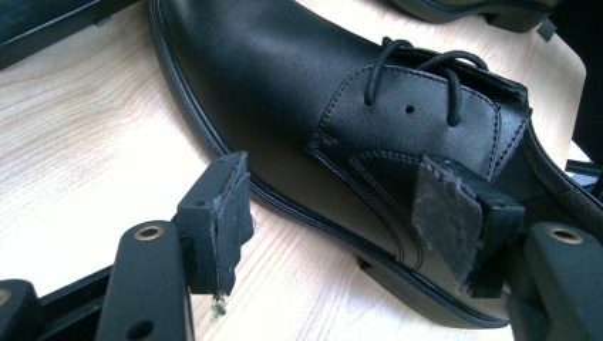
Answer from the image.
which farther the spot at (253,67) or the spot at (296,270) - the spot at (296,270)
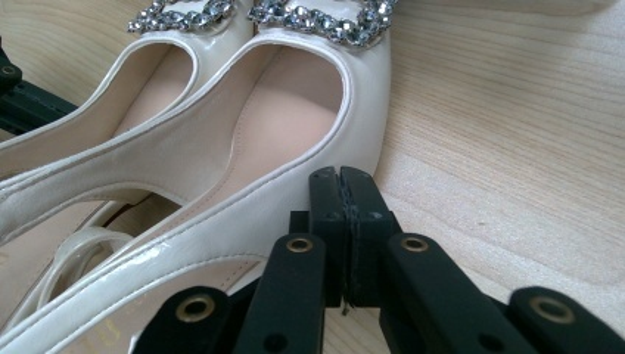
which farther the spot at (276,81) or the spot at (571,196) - the spot at (276,81)
